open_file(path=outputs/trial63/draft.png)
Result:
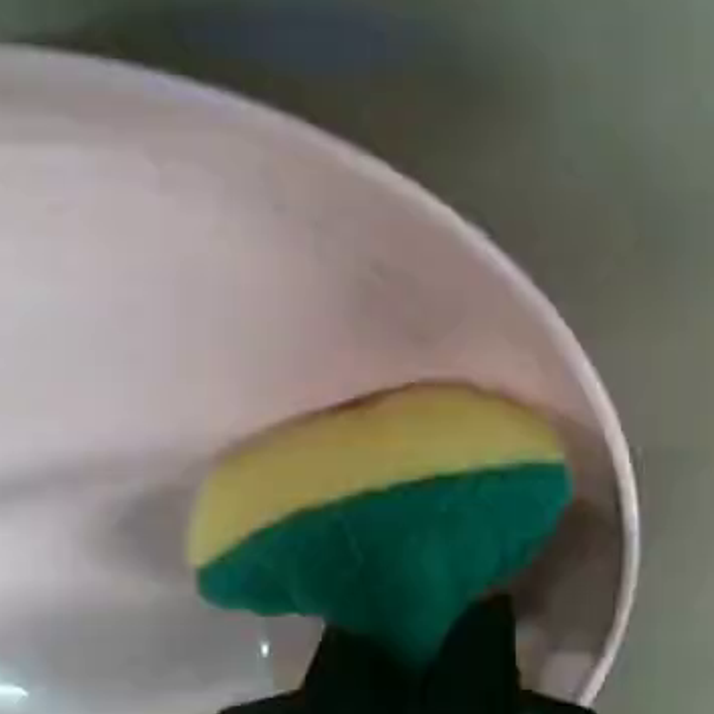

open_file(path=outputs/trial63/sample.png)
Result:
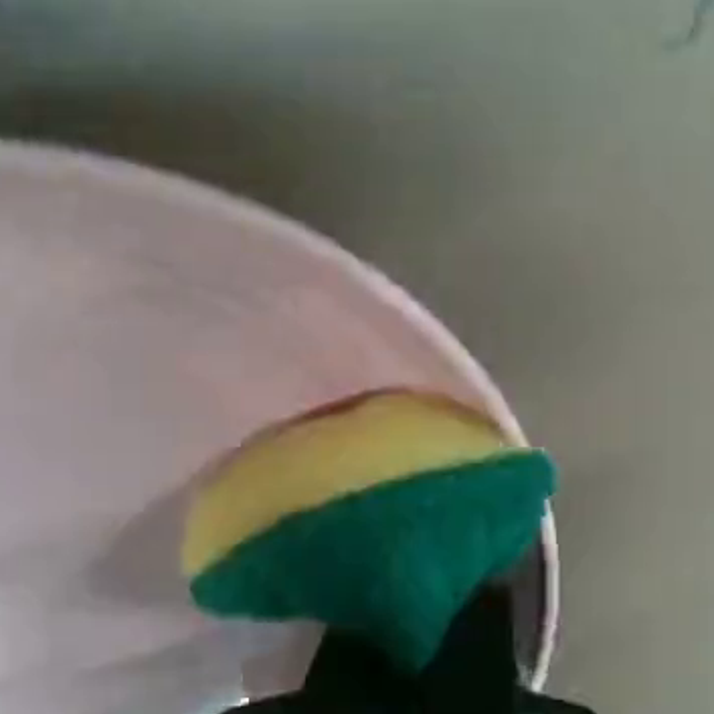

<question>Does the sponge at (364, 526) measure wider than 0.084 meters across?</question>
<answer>No.</answer>
